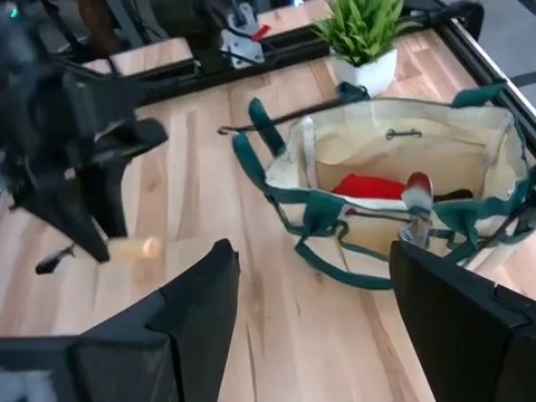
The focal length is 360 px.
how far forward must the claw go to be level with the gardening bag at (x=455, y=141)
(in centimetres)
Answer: 22 cm
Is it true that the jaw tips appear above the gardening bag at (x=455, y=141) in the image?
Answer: no
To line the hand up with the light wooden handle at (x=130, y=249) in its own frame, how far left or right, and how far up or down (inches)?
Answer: left 5 in / down 3 in
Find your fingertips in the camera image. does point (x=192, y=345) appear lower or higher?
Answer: lower
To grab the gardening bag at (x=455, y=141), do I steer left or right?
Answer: right
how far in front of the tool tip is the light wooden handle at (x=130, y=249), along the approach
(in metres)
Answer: 0.16 m
